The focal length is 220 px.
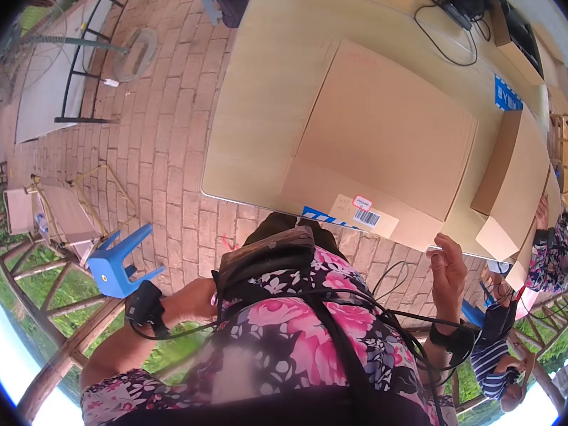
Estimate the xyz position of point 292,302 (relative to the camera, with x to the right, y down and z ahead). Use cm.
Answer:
(1.0, 10.2, 23.7)

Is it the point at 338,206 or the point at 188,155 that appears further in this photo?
the point at 188,155

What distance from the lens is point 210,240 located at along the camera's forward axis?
53.31 inches

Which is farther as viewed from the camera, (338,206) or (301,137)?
(338,206)

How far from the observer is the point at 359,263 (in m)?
1.34

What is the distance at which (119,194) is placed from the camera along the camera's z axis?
1351 millimetres

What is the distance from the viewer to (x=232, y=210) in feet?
4.22

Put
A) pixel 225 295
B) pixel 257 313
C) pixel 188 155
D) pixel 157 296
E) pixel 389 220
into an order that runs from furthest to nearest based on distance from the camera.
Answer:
pixel 188 155, pixel 389 220, pixel 225 295, pixel 157 296, pixel 257 313

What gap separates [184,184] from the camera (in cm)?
127.8

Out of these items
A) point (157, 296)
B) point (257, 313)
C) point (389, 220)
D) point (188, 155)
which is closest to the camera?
point (257, 313)

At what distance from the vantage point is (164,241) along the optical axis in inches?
55.82

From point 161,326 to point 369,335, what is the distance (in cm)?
29.3

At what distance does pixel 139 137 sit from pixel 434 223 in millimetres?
1647

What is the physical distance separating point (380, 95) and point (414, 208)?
0.23 metres

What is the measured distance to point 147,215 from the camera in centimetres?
136.8

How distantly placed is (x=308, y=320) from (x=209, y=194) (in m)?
0.38

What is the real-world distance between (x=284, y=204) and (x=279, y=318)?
281mm

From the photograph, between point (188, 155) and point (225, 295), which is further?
point (188, 155)

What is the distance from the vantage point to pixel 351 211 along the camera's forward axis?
40.9 centimetres

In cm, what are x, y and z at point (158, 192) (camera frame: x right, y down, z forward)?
(-85.6, -13.4, 131.7)

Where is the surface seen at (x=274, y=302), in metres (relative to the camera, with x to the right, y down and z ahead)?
(-0.011, 0.101, 0.235)

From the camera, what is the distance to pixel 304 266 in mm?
338

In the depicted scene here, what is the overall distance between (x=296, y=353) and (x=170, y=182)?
139.0 centimetres
